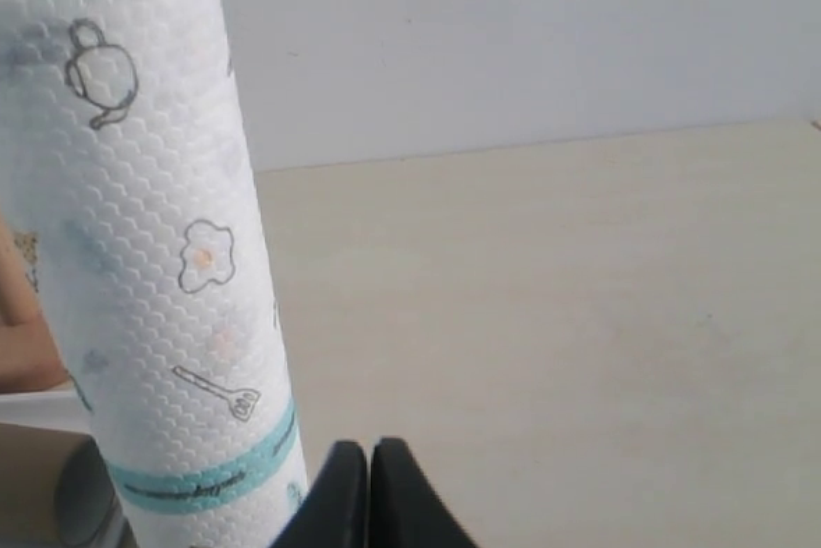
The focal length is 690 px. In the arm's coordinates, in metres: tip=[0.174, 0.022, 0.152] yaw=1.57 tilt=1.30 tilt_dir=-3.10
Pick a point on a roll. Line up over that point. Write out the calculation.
Roll: pixel (158, 294)
Spot straight below the gripper: below the image
Error right in the image ≈ -0.070 m
Error up in the image ≈ 0.100 m
Image right, in the arm's axes = (cos(yaw), sin(yaw)) = (cos(1.57), sin(1.57)) = (0.001, 1.000)
Image up, in the arm's axes = (-sin(yaw), cos(yaw)) = (-1.000, 0.001)
Move = error right * image right + error up * image up = -0.070 * (0.001, 1.000) + 0.100 * (-1.000, 0.001) = (-0.100, -0.070) m
New position = tip + move = (0.174, 0.022) + (-0.100, -0.070) = (0.074, -0.048) m
Length of the move = sqrt((-0.100)^2 + (-0.070)^2) = 0.122 m
Lined up before the move (within 0.02 m)? 0.122 >= 0.02, so no
